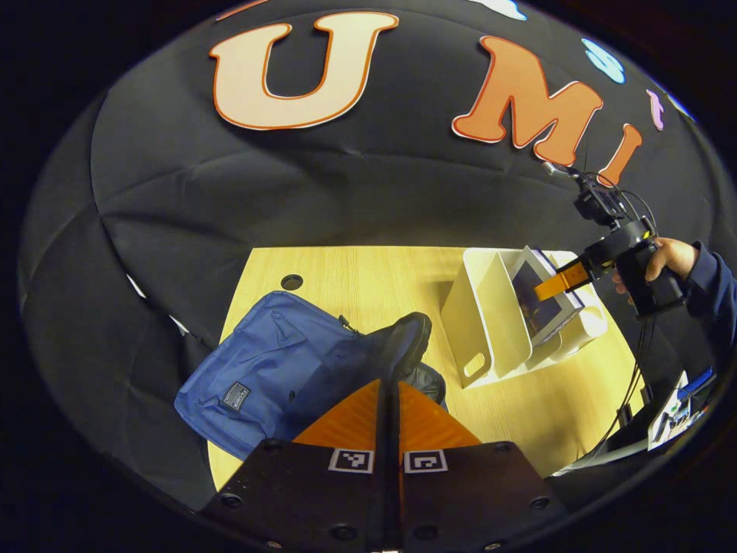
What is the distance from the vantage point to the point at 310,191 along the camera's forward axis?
1.672 ft

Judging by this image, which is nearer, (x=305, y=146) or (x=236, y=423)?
(x=236, y=423)

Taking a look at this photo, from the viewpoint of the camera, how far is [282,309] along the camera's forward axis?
0.384 meters

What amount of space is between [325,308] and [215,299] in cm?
45.0

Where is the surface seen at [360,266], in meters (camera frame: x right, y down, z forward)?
(-0.022, -0.029, 0.649)

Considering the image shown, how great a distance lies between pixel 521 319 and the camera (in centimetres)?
37.2

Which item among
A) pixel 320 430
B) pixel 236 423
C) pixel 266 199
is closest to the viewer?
pixel 320 430

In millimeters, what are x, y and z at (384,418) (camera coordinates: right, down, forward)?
(6, 73, 94)

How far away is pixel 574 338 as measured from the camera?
36.9 centimetres

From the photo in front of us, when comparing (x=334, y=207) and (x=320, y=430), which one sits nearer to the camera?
(x=320, y=430)

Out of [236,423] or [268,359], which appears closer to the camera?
[236,423]

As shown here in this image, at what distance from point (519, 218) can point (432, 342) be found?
481 mm

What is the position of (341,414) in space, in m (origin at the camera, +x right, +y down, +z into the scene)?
(-0.014, 0.072, 0.097)

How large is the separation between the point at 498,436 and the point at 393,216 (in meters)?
0.612

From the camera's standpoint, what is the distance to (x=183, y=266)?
1.884 ft

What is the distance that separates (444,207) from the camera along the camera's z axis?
22.60 inches

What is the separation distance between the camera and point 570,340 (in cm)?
37.9

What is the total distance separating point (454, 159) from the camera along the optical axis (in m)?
0.442

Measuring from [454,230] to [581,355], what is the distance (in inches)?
21.56

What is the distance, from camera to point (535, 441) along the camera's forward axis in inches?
11.77

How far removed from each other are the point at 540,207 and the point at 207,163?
84.6 centimetres

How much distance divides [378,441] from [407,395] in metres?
0.044

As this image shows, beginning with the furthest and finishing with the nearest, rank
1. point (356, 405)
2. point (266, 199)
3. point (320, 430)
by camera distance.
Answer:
point (266, 199)
point (356, 405)
point (320, 430)
